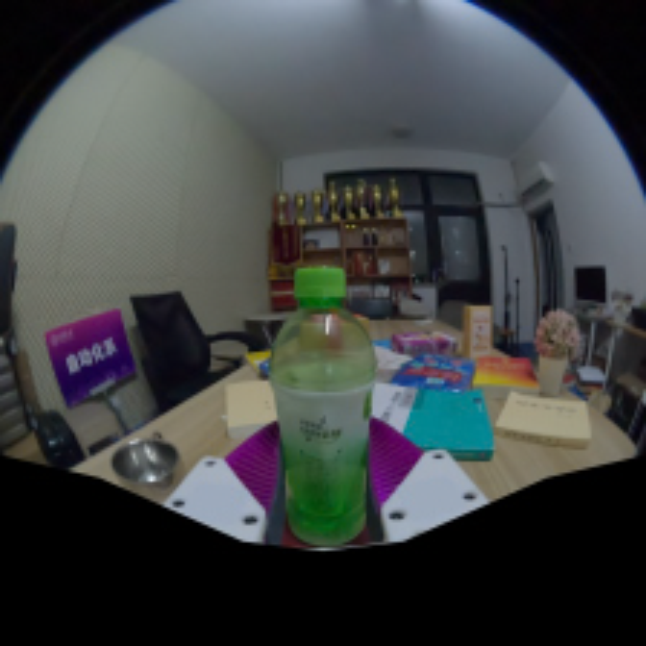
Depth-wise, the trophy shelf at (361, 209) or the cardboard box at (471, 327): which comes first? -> the cardboard box
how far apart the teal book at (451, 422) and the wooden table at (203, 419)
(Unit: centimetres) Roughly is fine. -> 39 cm
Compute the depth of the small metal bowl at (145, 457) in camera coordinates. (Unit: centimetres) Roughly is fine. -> 18 cm
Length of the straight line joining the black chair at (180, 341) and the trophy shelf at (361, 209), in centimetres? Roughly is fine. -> 267 cm
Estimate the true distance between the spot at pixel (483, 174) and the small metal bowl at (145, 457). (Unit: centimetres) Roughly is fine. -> 433 cm
